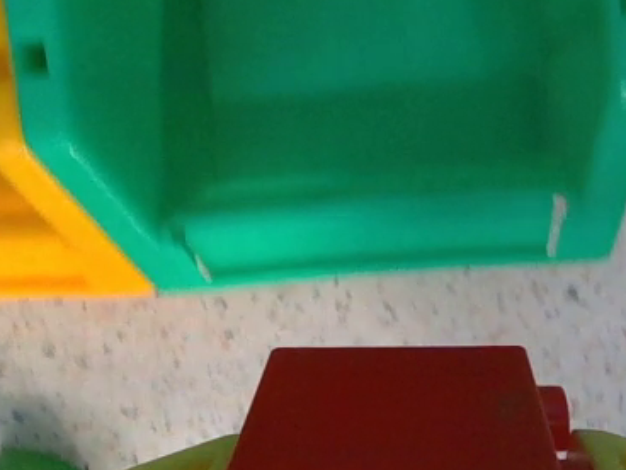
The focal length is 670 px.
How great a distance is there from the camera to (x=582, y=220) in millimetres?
146

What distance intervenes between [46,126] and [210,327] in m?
0.103

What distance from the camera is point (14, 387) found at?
0.241m

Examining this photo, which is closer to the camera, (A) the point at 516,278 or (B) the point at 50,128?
(B) the point at 50,128

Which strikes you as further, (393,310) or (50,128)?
(393,310)

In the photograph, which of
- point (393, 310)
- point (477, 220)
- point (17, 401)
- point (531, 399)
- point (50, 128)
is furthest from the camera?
point (17, 401)

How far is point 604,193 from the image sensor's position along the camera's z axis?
13.6 centimetres

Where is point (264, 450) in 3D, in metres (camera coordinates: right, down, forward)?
(-0.006, 0.025, 0.080)

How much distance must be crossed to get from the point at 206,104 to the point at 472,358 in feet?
0.434

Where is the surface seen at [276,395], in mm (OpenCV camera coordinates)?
(-5, 21, 89)

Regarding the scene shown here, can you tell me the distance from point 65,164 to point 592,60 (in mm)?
106

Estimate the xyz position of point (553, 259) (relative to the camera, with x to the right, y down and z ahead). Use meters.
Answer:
(0.061, 0.006, 0.163)

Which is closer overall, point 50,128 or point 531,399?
point 531,399

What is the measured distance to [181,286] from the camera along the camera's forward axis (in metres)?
0.182

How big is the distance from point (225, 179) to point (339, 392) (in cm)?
12.6

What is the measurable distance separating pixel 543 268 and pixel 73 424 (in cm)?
16.5

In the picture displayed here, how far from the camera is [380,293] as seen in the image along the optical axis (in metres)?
0.207

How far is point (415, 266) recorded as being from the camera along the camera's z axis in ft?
0.558

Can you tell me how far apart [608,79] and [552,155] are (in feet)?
0.213

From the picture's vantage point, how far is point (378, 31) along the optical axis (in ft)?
0.632

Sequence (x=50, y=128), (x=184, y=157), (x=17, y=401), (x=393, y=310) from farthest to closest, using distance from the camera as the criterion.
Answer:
(x=17, y=401) → (x=393, y=310) → (x=184, y=157) → (x=50, y=128)

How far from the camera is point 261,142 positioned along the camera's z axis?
0.669ft

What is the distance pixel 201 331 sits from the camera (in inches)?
8.77
